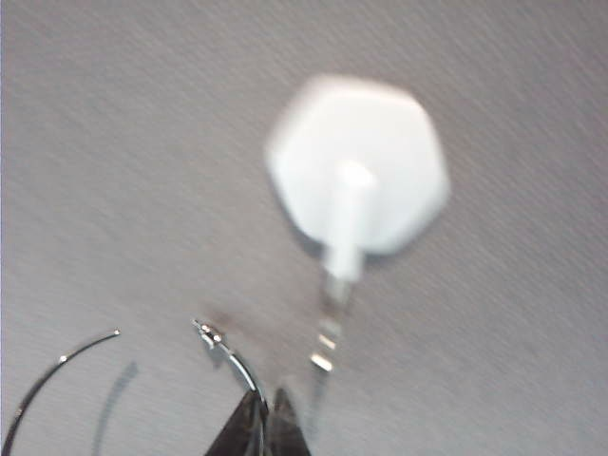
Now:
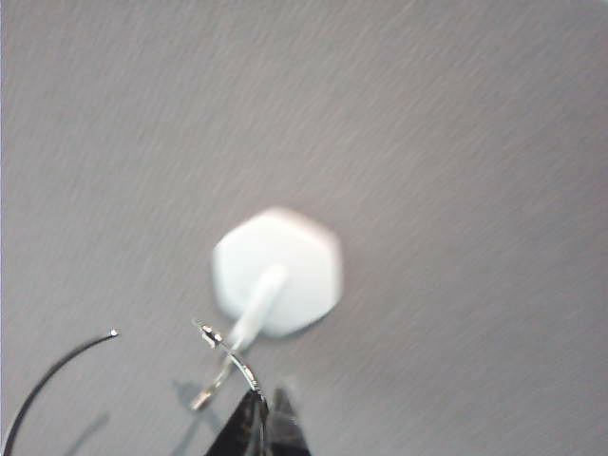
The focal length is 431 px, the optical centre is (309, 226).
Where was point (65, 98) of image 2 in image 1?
[17, 32]
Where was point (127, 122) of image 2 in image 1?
[103, 32]
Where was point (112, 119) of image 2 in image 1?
[84, 36]
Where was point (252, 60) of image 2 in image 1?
out of view
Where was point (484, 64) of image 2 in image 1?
out of view
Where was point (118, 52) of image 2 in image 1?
out of view
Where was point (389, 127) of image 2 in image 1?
out of view
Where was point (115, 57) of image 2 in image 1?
out of view
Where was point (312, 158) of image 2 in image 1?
out of view
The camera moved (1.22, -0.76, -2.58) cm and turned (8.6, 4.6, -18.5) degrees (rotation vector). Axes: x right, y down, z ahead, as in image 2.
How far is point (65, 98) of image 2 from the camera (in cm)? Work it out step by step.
Same point in image 1: (17, 32)
Lens distortion: small
Corrected for the turn = (17, 32) rotated by (-8.6, -4.6, 18.5) degrees = (54, 12)
Disparity in y = 12 - 98 = -86 px
Pixels from centre = 12 - 226 = -214 px
Depth = (focal length · move down - pixels from centre · move ahead) / disparity = (431 · (-0.76) - (-214) · (-2.58)) / (-86) = (-327.56 - 552.12) / (-86) = -879.68 / (-86) = 10.2 cm
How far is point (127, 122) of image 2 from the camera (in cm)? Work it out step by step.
Same point in image 1: (103, 32)
Lens distortion: small
Corrected for the turn = (103, 32) rotated by (-8.6, -4.6, 18.5) degrees = (136, 41)
Disparity in y = 41 - 122 = -81 px
Pixels from centre = 41 - 226 = -185 px
Depth = (focal length · move down - pixels from centre · move ahead) / disparity = (431 · (-0.76) - (-185) · (-2.58)) / (-81) = (-327.56 - 477.3) / (-81) = -804.86 / (-81) = 9.9 cm
